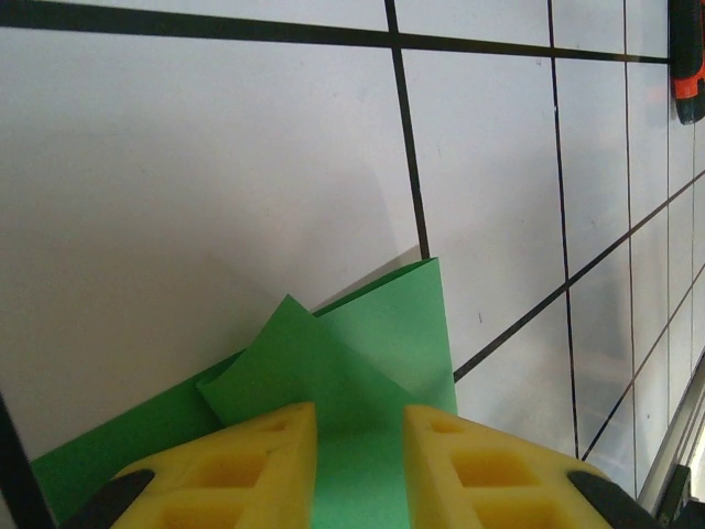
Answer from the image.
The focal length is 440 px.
Q1. If the hand keeps moving straight where it points, how far until the fingertips are level with the paper plane seen at 364,353, in cm? Just the number.
A1. 1.8

Q2. In the wrist camera, up or down from the end effector centerline, how far is the paper plane seen at 364,353, in cm? Just the number. Count down as positive.
A2. -0.6

Q3. Find the left/right offset of the paper plane seen at 364,353 relative to the tips of the gripper. Answer in cm. Just the number. Use signs: + is left.
A3. -0.2

